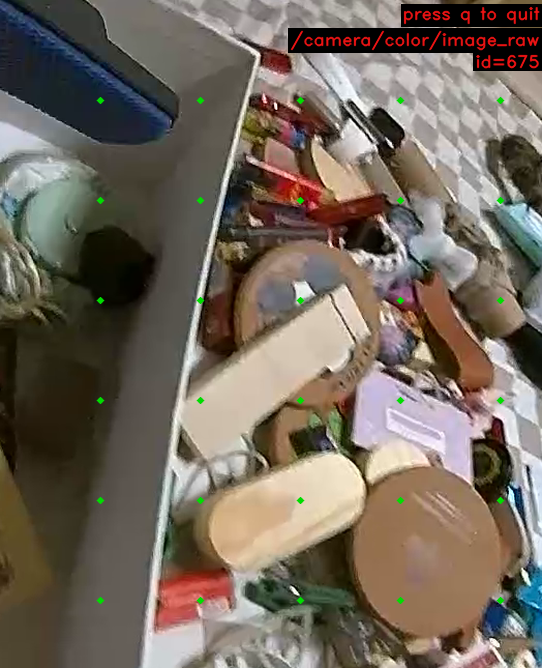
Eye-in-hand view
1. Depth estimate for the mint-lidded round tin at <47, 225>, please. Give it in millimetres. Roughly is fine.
Around 282 mm
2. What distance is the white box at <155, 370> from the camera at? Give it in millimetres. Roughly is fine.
Around 215 mm
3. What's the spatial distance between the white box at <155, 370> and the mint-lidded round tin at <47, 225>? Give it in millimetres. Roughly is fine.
Around 113 mm
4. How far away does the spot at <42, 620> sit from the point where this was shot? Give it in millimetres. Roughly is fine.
Around 225 mm
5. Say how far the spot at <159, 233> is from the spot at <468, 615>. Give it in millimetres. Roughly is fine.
Around 258 mm
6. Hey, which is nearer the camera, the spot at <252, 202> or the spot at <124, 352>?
The spot at <124, 352>
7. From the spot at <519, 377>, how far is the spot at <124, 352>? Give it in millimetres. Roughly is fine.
Around 436 mm
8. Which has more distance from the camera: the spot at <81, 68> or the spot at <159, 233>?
The spot at <159, 233>
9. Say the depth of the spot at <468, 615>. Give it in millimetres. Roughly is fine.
Around 316 mm
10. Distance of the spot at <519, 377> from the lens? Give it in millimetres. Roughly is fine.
Around 579 mm
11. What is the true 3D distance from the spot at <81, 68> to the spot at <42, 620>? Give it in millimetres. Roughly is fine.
Around 213 mm
